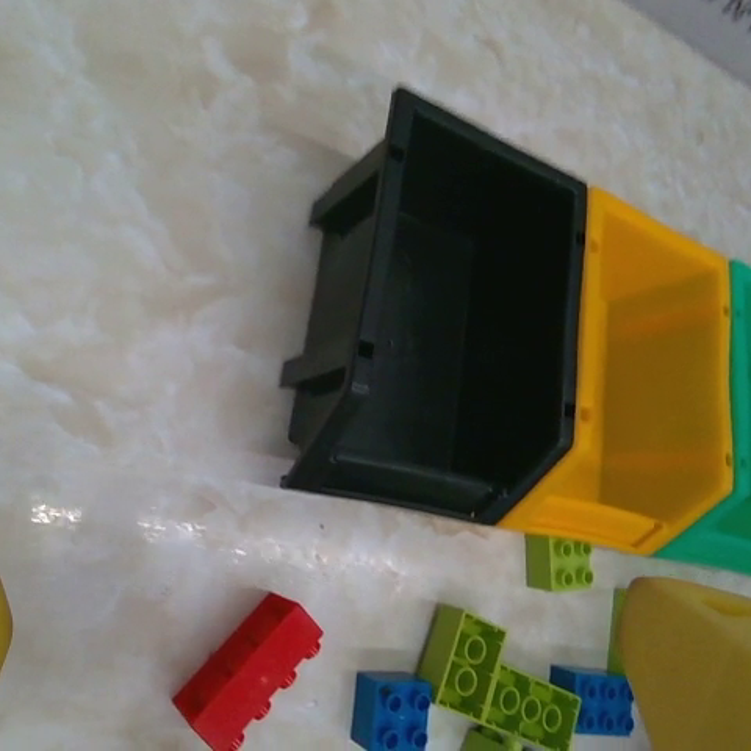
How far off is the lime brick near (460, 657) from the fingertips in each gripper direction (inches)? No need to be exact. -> Right: 3 inches, down: 8 inches, forward: 6 inches.
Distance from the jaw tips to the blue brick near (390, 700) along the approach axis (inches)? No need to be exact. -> 5 inches.
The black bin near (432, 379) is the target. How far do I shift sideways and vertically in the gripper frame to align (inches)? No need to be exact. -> Right: 3 inches, down: 3 inches.
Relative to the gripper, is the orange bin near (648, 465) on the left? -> No.
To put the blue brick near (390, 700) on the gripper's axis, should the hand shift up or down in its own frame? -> Down.
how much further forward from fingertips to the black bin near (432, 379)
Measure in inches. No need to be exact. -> 10 inches.
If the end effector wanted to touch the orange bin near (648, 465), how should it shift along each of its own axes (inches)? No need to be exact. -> Right: 8 inches, down: 5 inches, forward: 10 inches.
